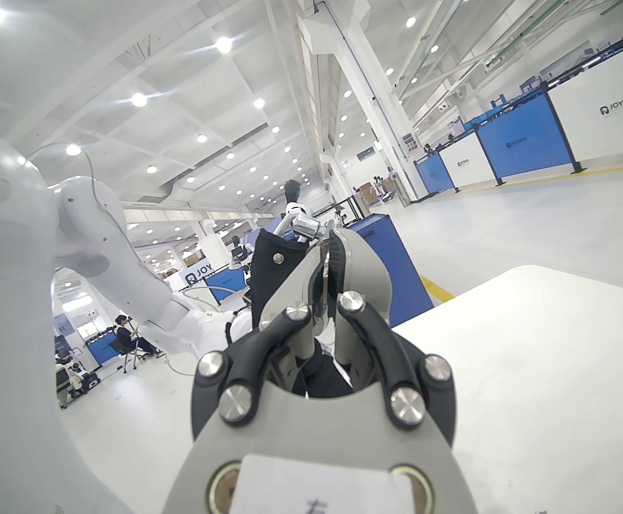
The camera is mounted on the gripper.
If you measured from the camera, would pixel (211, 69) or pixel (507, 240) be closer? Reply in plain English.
Pixel (507, 240) is nearer the lens.
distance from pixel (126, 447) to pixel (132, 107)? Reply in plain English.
approx 4.32 metres
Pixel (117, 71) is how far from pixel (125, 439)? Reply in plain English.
roughly 4.25 metres
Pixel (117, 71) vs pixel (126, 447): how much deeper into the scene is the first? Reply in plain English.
Pixel (117, 71) is farther by 0.53 metres.
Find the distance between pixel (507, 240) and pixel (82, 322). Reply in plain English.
It comes to 8.25 metres.
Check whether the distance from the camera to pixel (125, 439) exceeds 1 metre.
Yes.
